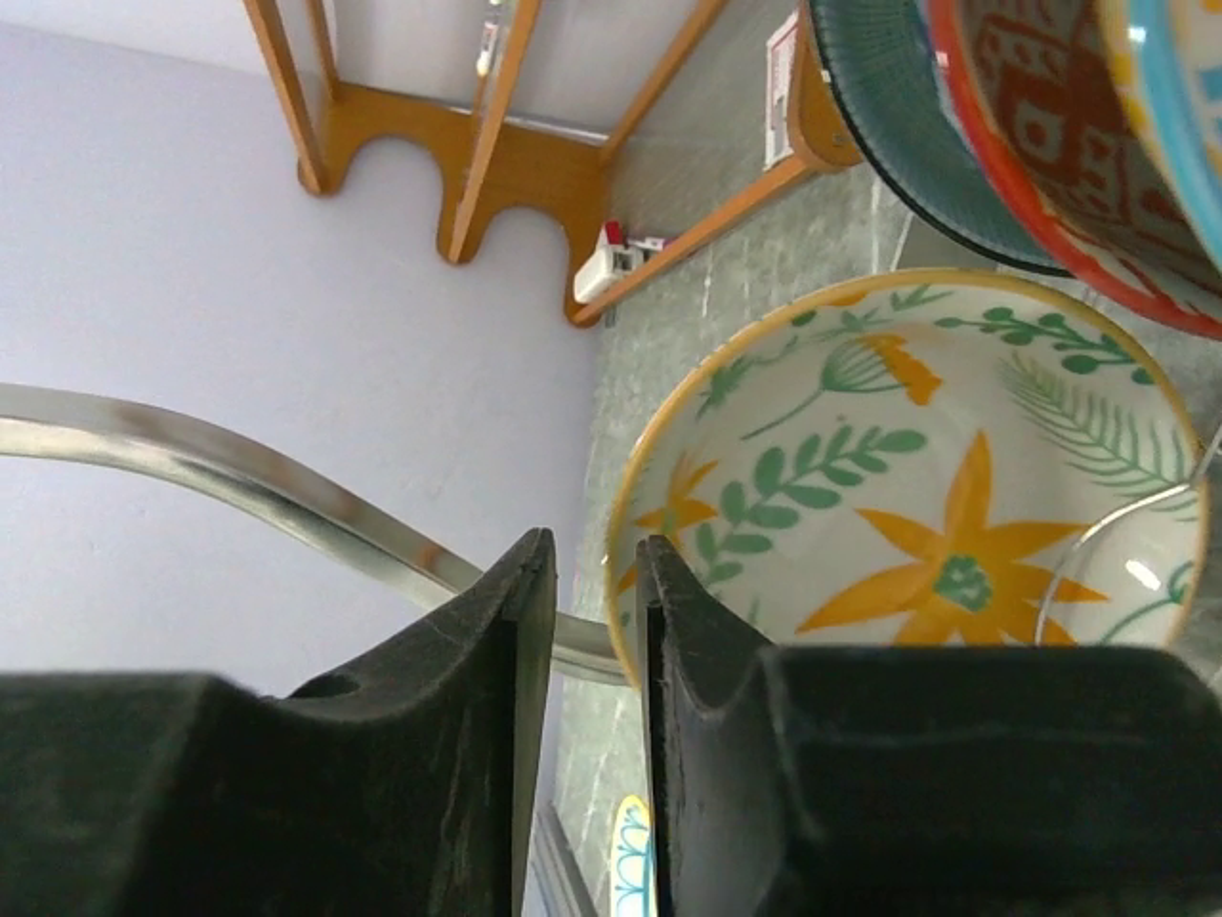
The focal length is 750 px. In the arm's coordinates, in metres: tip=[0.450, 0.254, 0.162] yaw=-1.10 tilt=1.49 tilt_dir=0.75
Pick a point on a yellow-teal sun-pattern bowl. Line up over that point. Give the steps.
Yellow-teal sun-pattern bowl: at (881, 469)
Going straight down, the gripper lands at: (1039, 575)
Offset right in the image ≈ -0.004 m
Offset up in the image ≈ 0.025 m
Image right, in the arm's axes = (cos(yaw), sin(yaw)) = (cos(-1.10), sin(-1.10)) = (0.454, -0.891)
Image up, in the arm's axes = (-sin(yaw), cos(yaw)) = (0.891, 0.454)
Move = offset right × image right + offset up × image up = -0.004 × (0.454, -0.891) + 0.025 × (0.891, 0.454) = (0.020, 0.015) m
Goal = tip + move = (0.450, 0.254) + (0.020, 0.015) = (0.470, 0.269) m
Distance to move = √(0.020² + 0.015²) = 0.025 m
Lined up already (within 0.02 m)? 0.025 ≥ 0.02, so no
